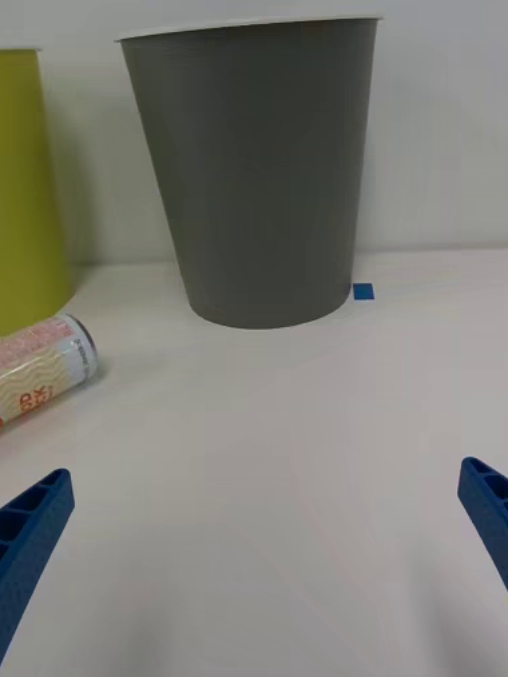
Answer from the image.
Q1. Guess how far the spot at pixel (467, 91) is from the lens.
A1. 50.4 cm.

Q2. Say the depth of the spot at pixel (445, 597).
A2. 22.4 cm.

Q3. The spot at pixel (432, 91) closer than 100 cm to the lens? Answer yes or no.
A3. Yes.

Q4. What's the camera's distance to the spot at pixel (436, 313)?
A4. 45.0 cm.

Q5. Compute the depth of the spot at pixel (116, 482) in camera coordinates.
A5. 30.1 cm.

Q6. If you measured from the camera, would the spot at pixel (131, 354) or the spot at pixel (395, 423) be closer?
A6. The spot at pixel (395, 423).

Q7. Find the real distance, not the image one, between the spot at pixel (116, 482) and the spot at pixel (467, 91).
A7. 48.1 cm.

